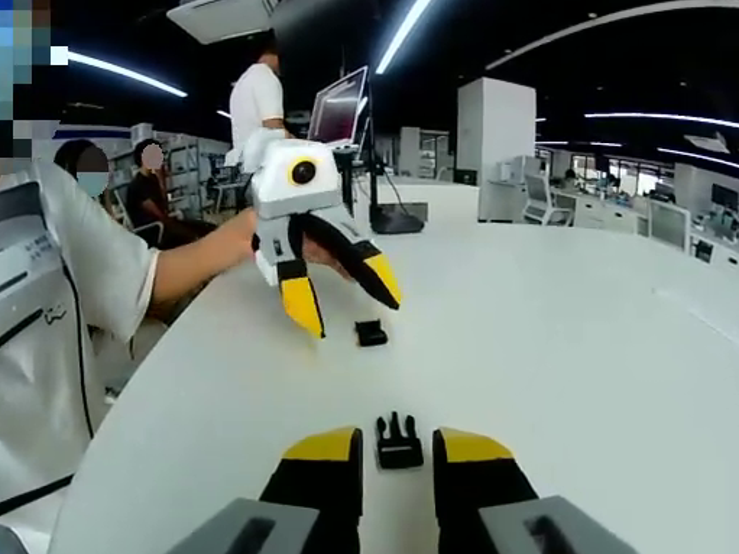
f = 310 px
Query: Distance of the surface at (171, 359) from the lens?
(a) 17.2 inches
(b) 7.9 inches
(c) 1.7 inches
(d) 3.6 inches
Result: b
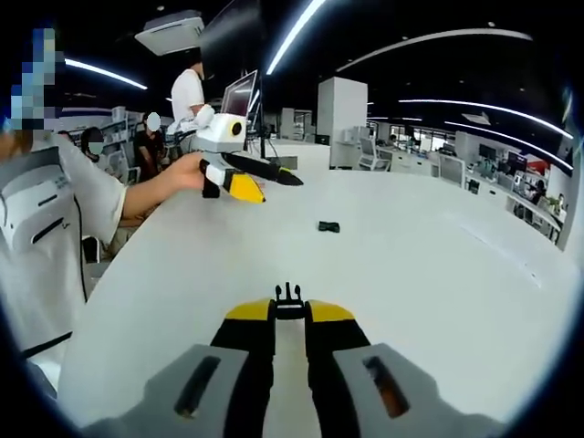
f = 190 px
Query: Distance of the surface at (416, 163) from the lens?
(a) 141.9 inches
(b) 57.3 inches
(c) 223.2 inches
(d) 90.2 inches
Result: d
